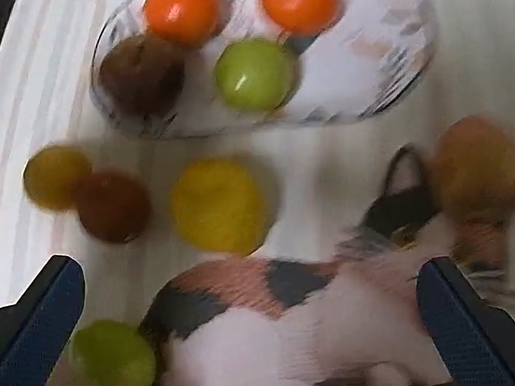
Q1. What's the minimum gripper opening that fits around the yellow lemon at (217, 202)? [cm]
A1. That'd be about 5.9 centimeters.

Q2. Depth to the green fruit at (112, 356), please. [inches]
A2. Roughly 10.3 inches.

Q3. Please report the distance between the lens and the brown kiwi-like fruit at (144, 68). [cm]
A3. Roughly 31.5 centimeters from the viewpoint.

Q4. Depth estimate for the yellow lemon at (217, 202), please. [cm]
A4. Roughly 26.9 centimeters.

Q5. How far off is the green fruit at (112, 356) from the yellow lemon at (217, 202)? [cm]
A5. About 12.7 centimeters, straight-line.

